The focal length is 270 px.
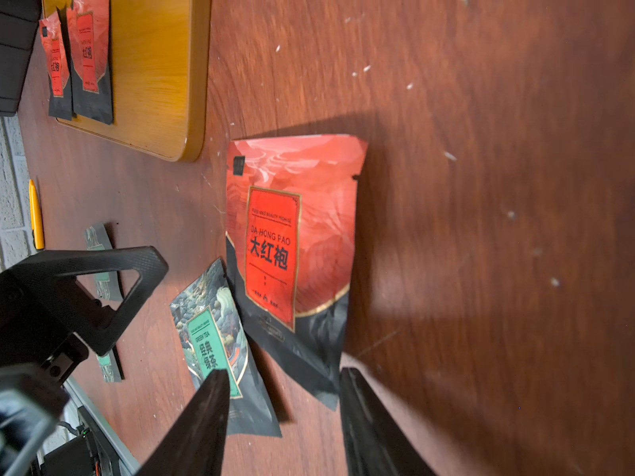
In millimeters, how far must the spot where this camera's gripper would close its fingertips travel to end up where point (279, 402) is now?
49

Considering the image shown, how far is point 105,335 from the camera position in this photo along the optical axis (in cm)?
14.4

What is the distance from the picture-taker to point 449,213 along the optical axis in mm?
81

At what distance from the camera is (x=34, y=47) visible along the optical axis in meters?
0.330

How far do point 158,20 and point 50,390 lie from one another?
0.160 metres

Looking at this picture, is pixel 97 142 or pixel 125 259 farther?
pixel 97 142

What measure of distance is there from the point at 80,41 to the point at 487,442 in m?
0.321

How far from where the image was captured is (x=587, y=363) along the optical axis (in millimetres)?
72

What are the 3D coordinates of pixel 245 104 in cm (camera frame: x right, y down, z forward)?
(-3.3, -5.6, 11.7)

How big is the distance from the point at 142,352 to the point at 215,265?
16.5 centimetres

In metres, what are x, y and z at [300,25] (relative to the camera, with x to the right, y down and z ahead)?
(-0.007, -0.072, 0.096)

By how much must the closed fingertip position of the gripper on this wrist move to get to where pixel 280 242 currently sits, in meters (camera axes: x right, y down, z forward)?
(-0.004, -0.047, 0.014)

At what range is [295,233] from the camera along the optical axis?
0.342 feet

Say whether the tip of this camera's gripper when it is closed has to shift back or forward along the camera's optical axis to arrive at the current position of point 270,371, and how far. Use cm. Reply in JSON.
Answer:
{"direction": "forward", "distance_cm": 3.9}

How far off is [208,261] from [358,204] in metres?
0.098

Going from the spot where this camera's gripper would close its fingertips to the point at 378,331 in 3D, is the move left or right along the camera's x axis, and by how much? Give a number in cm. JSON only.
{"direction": "right", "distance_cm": 3.2}

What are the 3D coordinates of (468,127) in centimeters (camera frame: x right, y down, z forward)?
(3.9, -2.7, 7.6)

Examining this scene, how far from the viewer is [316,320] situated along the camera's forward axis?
0.105 meters

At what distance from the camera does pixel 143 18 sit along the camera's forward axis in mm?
137

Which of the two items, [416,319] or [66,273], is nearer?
[416,319]

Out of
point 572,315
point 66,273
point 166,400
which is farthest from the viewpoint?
point 166,400

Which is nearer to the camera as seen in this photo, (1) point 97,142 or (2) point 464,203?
(2) point 464,203

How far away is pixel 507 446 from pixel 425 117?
90mm

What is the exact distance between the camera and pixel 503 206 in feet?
0.245

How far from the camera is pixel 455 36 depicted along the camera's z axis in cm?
7.4

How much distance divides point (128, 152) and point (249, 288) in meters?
0.152

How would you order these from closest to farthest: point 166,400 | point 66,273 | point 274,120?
point 274,120
point 66,273
point 166,400
